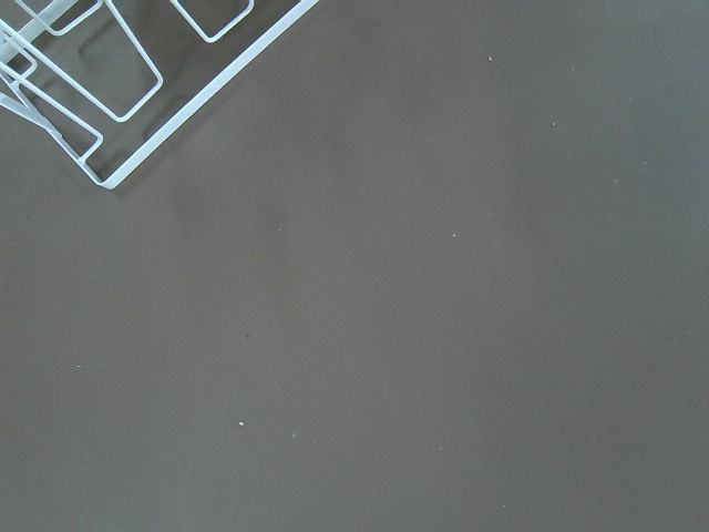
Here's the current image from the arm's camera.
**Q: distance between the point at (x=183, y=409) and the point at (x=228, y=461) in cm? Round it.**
5

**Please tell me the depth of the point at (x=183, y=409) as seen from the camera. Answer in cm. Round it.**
36

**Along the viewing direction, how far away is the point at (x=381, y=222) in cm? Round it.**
37

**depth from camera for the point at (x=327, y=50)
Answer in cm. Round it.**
38

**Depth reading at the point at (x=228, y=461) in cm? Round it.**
36

